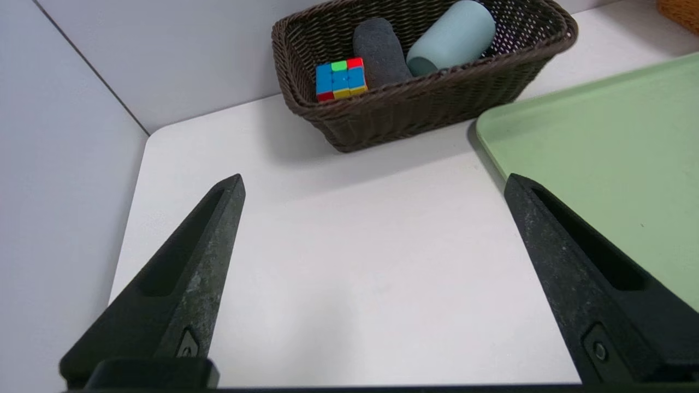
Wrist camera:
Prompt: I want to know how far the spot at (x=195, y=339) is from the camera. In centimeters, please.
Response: 7.7 cm

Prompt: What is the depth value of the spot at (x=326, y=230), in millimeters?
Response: 364 mm

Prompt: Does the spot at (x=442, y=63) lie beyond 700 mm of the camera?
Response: No

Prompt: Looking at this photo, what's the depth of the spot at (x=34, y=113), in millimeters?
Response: 344 mm

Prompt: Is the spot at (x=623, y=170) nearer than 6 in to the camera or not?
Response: No

